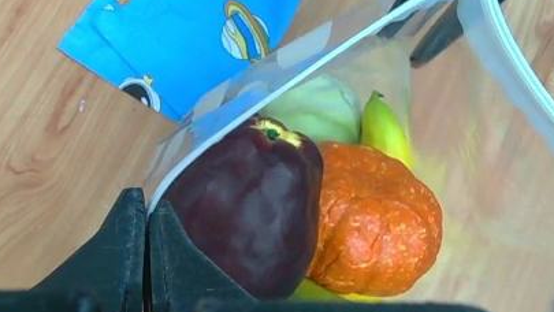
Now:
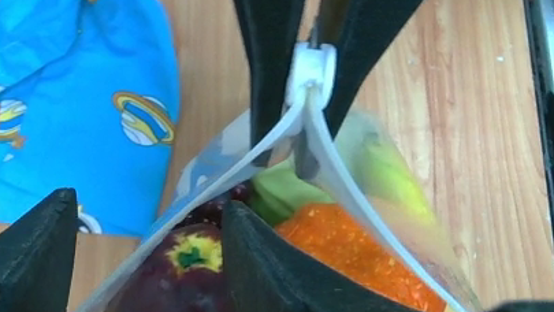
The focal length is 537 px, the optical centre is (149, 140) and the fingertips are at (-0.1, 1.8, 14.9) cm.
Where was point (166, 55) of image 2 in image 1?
out of view
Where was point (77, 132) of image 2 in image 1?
[179, 16]
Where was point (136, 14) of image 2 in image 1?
out of view
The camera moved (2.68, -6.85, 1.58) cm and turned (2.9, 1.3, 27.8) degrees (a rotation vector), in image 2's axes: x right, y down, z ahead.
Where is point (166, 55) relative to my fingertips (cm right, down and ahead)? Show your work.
In image 1: out of view, so can't triangulate
Estimated depth ≈ 39.2 cm
Right of the camera = (x - centre x) × depth / focal length = (166 - 149) × 39.2 / 537 = 1.2 cm
Down from the camera = (y - centre y) × depth / focal length = (55 - 140) × 39.2 / 537 = -6.2 cm
Offset = (right, down, depth) - fingertips = (1.2, -6.2, 39.2) - (-0.1, 1.8, 14.9) = (1.3, -8.0, 24.3) cm
Would closing now pinch that exact spot? no
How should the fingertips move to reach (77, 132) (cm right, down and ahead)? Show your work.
In image 1: (179, 16)
Lens distortion: small
With the camera's turn undone = (179, 16) rotated by (-2.9, -1.3, -27.8) degrees = (113, 46)
Shift in y = 46 - 132 = -86 px
Pixels from centre = 46 - 140 = -94 px
Depth = (focal length × move down - pixels from centre × move ahead) / shift = (537 × (-6.85) - (-94) × 1.58) / (-86) = (-3678.45 - (-148.52)) / (-86) = -3529.93 / (-86) = 41.0 cm
Right of the camera = (x - centre x) × depth / focal length = (77 - 149) × 41.0 / 537 = -5.5 cm
Down from the camera = (y - centre y) × depth / focal length = (132 - 140) × 41.0 / 537 = -0.6 cm
Offset = (right, down, depth) - fingertips = (-5.5, -0.6, 41.0) - (-0.1, 1.8, 14.9) = (-5.4, -2.4, 26.1) cm
Would closing now pinch that exact spot? no
